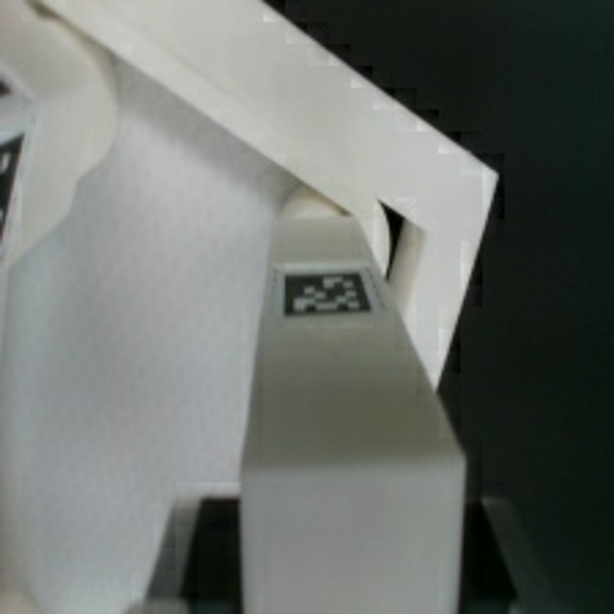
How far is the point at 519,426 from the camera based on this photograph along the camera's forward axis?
0.698ft

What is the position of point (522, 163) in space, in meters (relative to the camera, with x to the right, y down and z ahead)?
(0.091, -0.034, 0.188)

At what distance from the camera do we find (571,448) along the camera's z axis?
21.6 centimetres

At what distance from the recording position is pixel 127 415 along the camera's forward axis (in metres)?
0.202

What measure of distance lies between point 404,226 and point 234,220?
0.237 feet

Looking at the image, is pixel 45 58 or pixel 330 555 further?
pixel 45 58

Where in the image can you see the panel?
(275, 111)

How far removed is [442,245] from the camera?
0.165 meters

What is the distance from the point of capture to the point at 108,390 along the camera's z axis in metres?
0.199

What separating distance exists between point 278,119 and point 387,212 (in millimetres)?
57

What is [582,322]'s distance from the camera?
203 millimetres

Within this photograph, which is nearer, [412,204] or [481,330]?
[412,204]

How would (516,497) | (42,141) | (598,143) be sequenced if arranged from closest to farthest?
(42,141)
(598,143)
(516,497)

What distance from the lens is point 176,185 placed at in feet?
0.599

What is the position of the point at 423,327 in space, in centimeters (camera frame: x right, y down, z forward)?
(4.4, 0.6, 17.0)

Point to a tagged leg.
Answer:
(344, 412)

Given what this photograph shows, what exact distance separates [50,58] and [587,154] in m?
0.208

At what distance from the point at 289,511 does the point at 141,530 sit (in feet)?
0.582

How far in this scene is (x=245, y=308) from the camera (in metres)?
0.194
